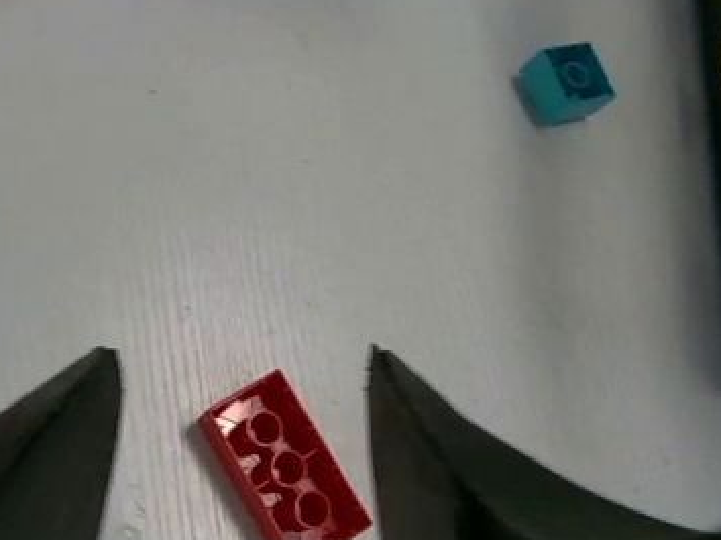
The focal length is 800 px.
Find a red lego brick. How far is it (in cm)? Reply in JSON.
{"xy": [296, 492], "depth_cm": 28.0}
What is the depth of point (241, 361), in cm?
30.7
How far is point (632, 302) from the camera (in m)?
0.37
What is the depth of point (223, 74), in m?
0.35
